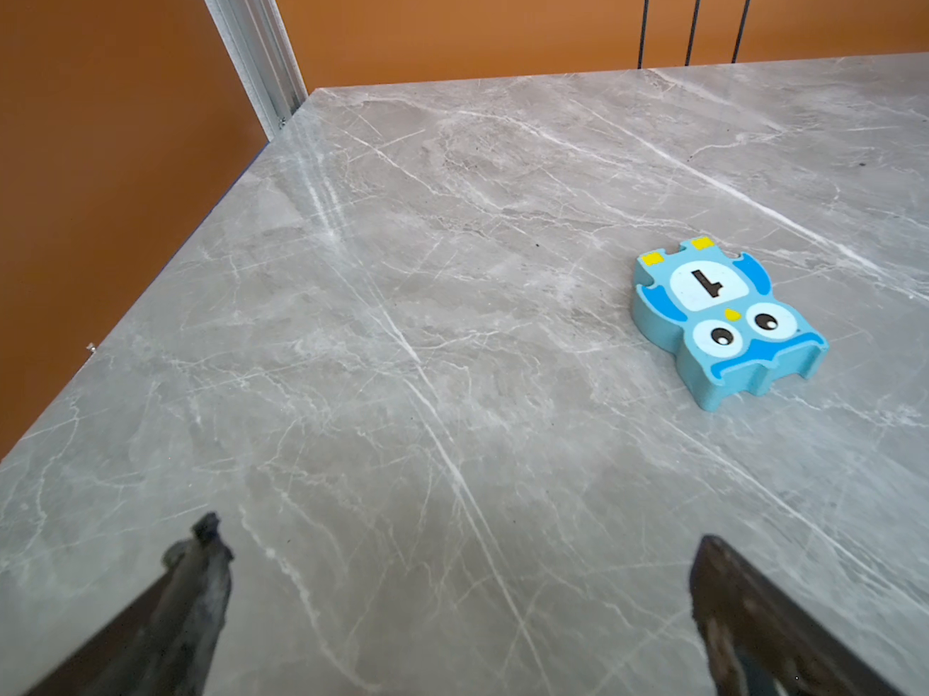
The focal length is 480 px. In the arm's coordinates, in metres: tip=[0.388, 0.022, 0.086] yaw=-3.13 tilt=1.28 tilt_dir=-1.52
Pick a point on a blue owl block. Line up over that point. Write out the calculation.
Blue owl block: at (725, 325)
Spot straight below the gripper: (496, 652)
Gap right in the image ≈ 0.098 m
Gap up in the image ≈ 0.094 m
Image right, in the arm's axes = (cos(yaw), sin(yaw)) = (cos(-3.13), sin(-3.13)) = (-1.000, -0.012)
Image up, in the arm's axes = (-sin(yaw), cos(yaw)) = (0.012, -1.000)
Move = gap right × image right + gap up × image up = 0.098 × (-1.000, -0.012) + 0.094 × (0.012, -1.000) = (-0.097, -0.095) m
Target = tip + move = (0.388, 0.022) + (-0.097, -0.095) = (0.291, -0.073) m
Distance to move = √((-0.097)² + (-0.095)²) = 0.136 m
Lined up before moving (within 0.02 m)? 0.136 ≥ 0.02, so no
